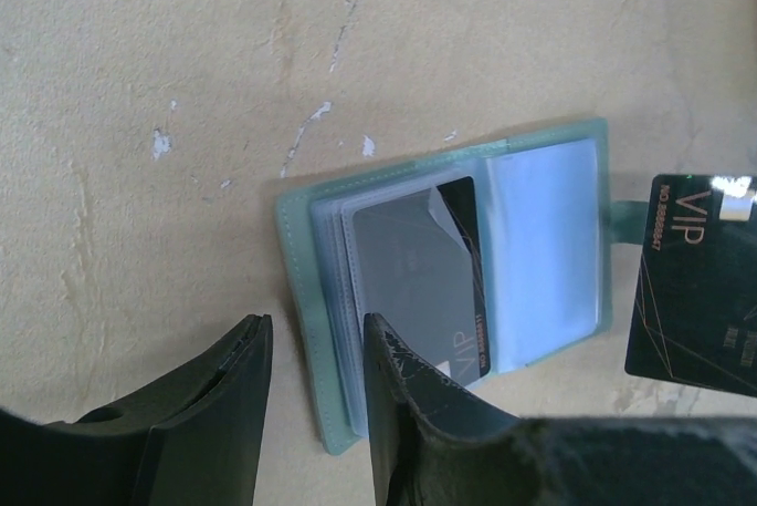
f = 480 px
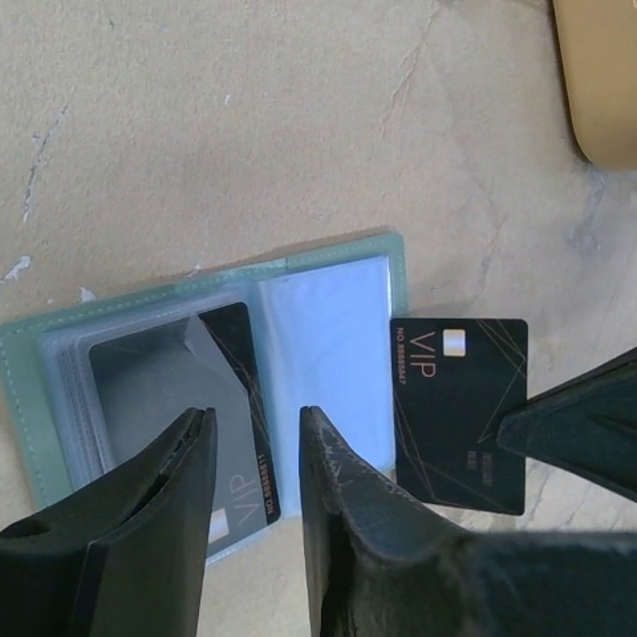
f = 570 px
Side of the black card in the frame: right.
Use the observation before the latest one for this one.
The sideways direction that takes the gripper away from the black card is left.
